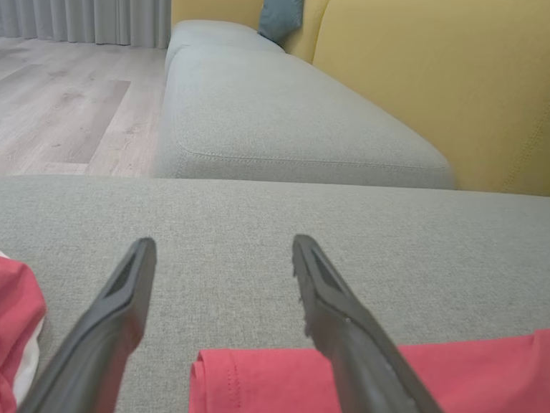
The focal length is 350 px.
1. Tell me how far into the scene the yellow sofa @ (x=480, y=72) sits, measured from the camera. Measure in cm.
About 73 centimetres.
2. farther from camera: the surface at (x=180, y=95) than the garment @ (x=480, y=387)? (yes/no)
Yes.
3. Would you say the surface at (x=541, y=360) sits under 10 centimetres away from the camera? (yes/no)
No.
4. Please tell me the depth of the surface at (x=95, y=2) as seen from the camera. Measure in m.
About 3.01 metres.
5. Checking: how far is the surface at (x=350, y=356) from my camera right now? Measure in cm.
About 7 centimetres.
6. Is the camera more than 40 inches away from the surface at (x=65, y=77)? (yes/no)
Yes.
